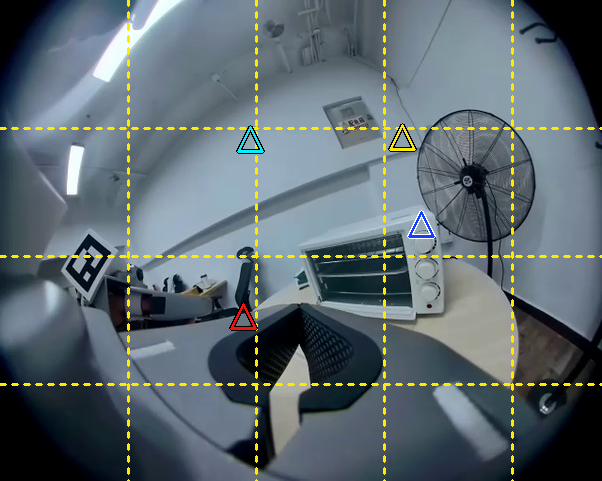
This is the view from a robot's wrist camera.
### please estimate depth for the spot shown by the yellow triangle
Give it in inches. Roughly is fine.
roughly 42 inches

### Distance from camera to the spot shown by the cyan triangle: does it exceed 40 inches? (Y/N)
Y

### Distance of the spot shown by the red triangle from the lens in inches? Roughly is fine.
roughly 3 inches

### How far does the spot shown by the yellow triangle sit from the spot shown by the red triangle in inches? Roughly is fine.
roughly 70 inches

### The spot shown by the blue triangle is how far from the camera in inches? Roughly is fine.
roughly 10 inches

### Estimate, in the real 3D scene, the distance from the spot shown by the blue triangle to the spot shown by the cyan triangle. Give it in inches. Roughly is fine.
roughly 69 inches

